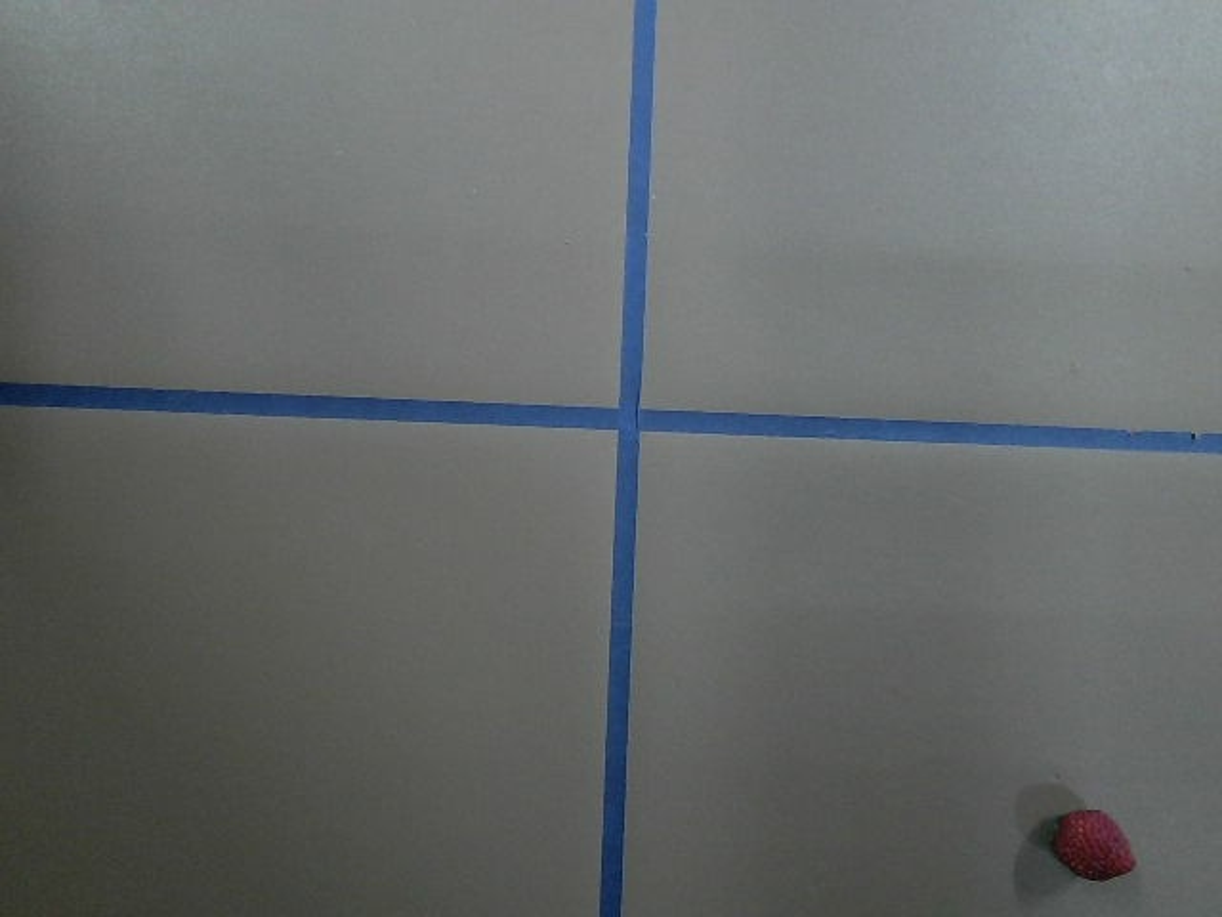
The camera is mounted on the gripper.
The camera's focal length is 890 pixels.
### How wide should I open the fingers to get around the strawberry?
2.9 cm

